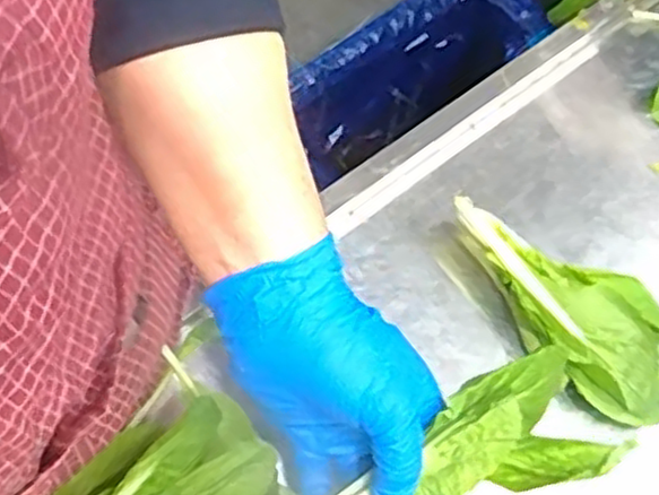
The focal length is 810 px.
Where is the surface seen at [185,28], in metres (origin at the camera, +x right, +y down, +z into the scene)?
(-0.059, -0.090, 0.340)

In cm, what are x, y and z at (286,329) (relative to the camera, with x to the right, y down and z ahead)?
(-1.9, 3.6, 35.3)

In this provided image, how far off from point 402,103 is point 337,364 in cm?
74.5

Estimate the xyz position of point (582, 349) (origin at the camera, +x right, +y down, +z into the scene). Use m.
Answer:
(0.163, 0.066, 0.512)

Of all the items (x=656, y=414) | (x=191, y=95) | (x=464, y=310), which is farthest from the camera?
(x=464, y=310)

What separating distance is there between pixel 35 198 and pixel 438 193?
1.305ft

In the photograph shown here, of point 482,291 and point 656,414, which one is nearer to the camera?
point 656,414

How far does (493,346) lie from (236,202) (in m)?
0.294

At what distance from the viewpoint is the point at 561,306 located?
20.43 inches

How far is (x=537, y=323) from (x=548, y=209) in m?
0.114

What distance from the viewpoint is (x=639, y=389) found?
50.8 cm

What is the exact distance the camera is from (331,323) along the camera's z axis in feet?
1.150

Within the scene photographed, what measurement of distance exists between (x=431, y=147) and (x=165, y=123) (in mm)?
300

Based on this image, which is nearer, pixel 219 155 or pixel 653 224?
pixel 219 155

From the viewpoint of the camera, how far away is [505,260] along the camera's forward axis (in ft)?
1.743

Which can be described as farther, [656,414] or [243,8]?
[656,414]

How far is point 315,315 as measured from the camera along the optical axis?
0.350 metres

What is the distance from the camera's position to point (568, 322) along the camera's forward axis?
1.693 feet

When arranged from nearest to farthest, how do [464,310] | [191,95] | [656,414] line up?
[191,95]
[656,414]
[464,310]

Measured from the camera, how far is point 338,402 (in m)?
0.356

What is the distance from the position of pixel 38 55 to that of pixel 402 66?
0.813 metres

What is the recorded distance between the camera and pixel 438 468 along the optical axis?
1.238 feet

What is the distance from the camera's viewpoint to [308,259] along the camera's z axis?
1.158 ft
